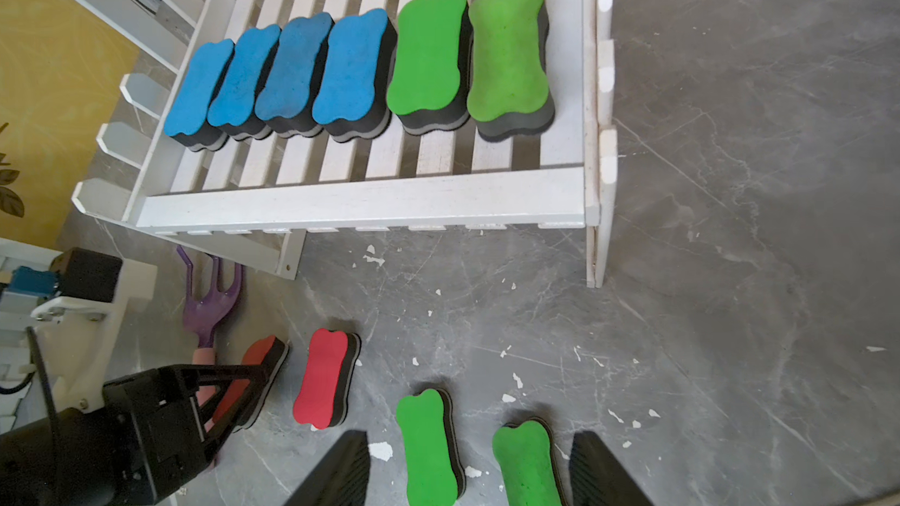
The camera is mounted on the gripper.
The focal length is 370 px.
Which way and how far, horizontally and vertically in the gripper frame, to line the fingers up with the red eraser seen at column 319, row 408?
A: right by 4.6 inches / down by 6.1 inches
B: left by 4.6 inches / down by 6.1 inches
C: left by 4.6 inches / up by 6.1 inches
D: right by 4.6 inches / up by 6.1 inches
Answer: B
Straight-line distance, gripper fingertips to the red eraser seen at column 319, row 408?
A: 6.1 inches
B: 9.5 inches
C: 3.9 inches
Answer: B
